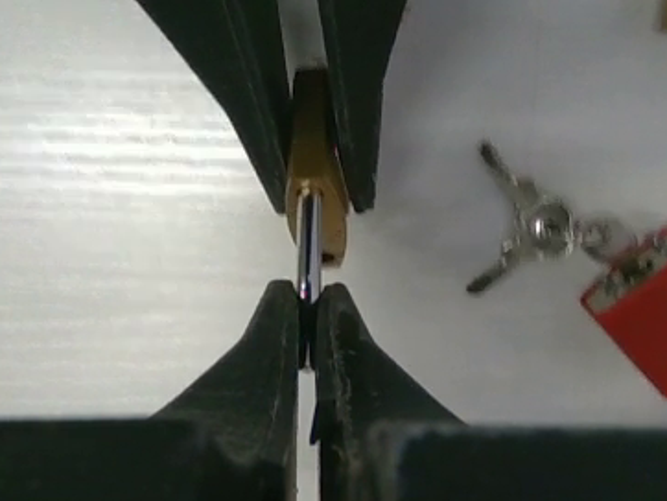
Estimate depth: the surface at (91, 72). Close to 18.4 centimetres.
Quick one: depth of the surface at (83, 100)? About 18.5 centimetres from the camera.
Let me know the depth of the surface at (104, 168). I'd estimate 18.9 centimetres.
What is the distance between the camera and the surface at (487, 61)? Somewhere near 18.2 centimetres.
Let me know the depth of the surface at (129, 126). That's 18.6 centimetres.
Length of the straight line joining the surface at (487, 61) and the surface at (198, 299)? Around 9.8 centimetres, point to point.
